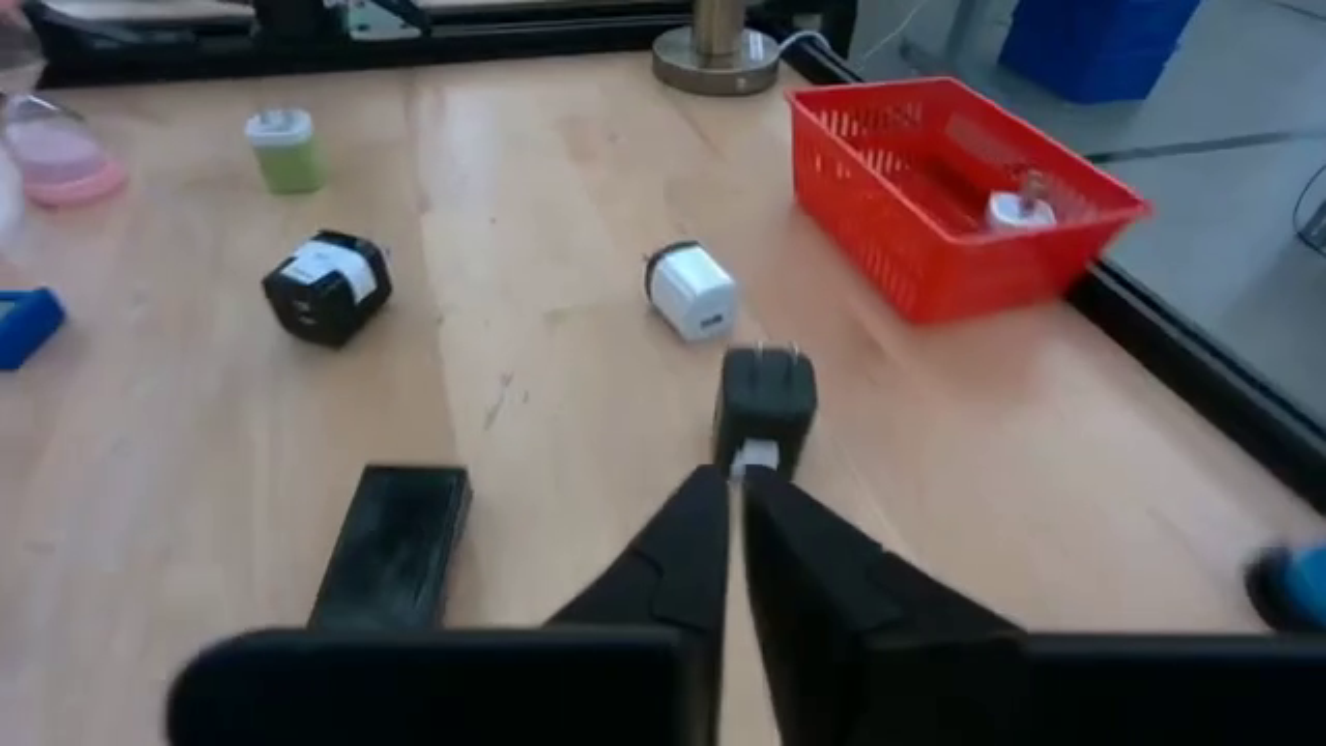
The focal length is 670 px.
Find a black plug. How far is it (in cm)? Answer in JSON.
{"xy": [765, 394], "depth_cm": 22.4}
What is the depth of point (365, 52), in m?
0.487
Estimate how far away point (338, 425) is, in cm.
25.5
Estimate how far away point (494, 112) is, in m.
0.452
